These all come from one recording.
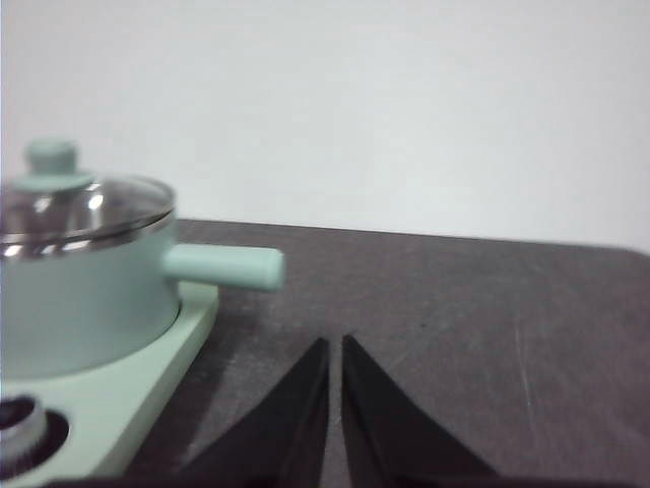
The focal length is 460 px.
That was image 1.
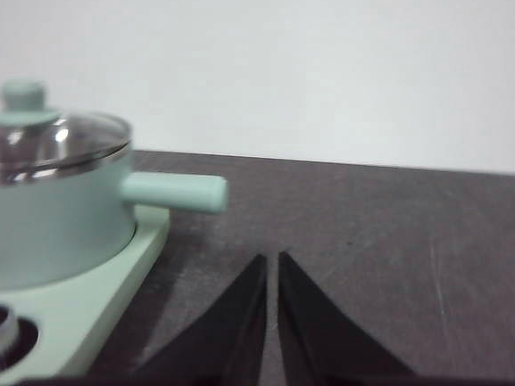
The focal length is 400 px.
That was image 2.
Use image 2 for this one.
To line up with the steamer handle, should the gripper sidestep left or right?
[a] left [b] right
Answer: a
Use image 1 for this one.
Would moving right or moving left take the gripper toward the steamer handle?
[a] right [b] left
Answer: b
